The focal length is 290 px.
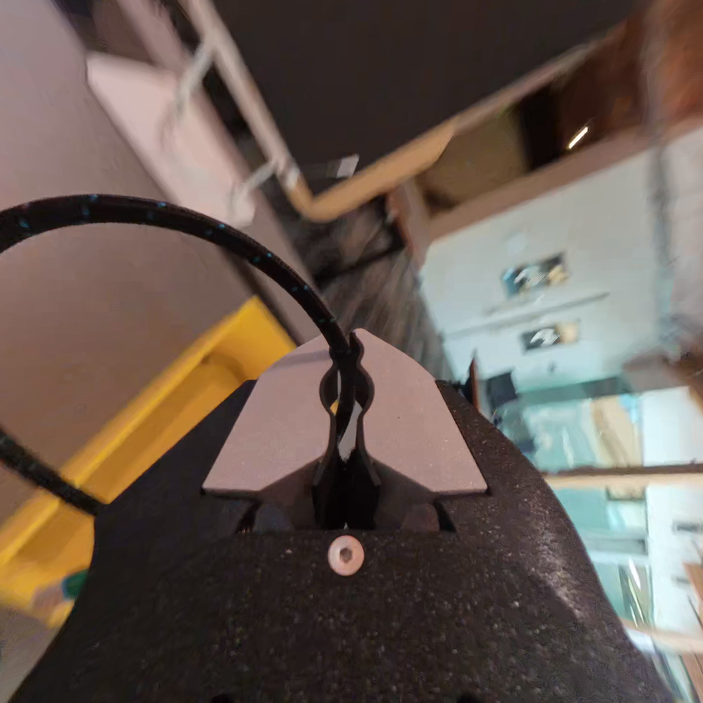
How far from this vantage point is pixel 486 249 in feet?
14.032

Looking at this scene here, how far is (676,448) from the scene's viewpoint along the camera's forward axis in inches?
175.46

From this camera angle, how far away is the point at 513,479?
0.220 ft

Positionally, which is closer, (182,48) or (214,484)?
(214,484)

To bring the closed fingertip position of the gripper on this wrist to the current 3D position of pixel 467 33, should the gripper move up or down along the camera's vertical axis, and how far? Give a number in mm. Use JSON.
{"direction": "up", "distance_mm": 354}

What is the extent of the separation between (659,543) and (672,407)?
7.545ft

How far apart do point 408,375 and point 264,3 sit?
466 mm

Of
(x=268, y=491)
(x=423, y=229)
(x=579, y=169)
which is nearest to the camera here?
(x=268, y=491)

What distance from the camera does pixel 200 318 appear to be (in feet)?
1.336

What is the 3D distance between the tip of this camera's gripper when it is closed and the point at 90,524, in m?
0.302

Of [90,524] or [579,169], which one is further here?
[579,169]

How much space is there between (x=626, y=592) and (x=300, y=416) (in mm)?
7377

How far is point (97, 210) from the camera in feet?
0.235

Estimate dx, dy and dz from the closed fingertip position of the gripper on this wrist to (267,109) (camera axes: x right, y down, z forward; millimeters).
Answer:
(-103, -295, 224)

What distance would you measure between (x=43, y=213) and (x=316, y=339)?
8.0 centimetres

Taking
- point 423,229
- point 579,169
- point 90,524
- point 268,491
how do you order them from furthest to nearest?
point 579,169 → point 423,229 → point 90,524 → point 268,491

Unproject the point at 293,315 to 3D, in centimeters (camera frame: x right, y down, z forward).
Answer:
(-11.6, -7.3, 59.4)

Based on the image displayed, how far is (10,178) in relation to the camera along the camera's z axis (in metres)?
0.273

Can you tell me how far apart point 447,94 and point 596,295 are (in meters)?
5.148

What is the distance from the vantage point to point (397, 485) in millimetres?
67

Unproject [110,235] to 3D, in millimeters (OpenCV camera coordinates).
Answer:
(-274, -132, 335)

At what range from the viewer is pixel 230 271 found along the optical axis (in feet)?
1.565

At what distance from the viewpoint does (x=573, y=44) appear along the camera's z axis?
34.4 cm

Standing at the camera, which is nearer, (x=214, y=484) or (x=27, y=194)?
(x=214, y=484)

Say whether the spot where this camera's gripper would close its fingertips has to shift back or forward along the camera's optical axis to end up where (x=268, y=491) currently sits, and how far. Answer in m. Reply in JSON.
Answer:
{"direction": "back", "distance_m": 0.081}

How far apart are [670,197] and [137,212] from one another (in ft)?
17.355

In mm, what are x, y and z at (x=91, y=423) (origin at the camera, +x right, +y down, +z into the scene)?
(-246, 68, 279)
